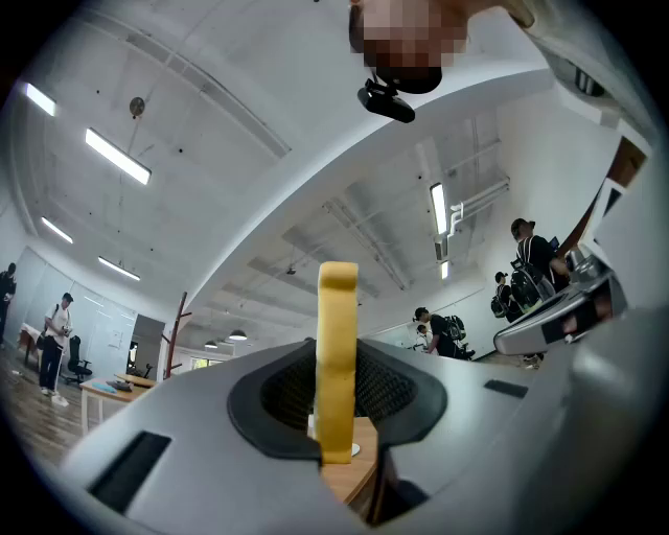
delta depth point (306,312) vs point (389,196)? Answer in a sentence.

My estimate is 3.89 meters.

Please identify which of point (421,232) and point (204,234) is nearest the camera. Tell me briefly.

Point (204,234), by the look of it.

camera to point (204,249) distance pls
Tell me briefly.

About 2.98 meters from the camera.

